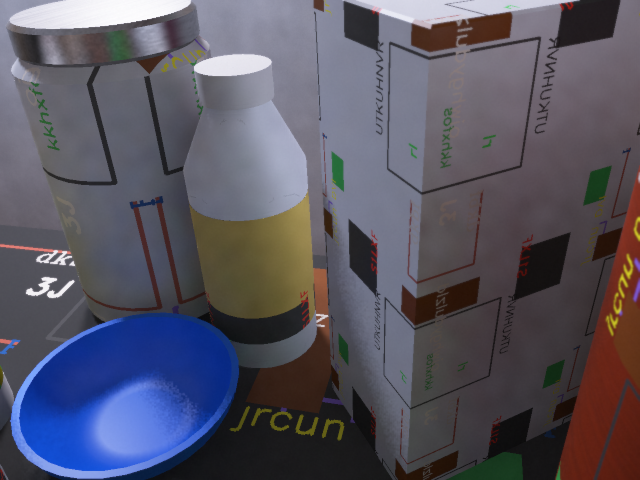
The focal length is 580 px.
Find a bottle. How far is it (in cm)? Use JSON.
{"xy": [251, 214], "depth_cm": 23.3}
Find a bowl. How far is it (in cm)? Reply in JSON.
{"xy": [126, 398], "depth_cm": 25.9}
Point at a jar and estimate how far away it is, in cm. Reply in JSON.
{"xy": [118, 143], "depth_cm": 24.3}
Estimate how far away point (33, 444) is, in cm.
22.0
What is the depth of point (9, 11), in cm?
53.3
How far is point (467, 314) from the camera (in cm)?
17.9
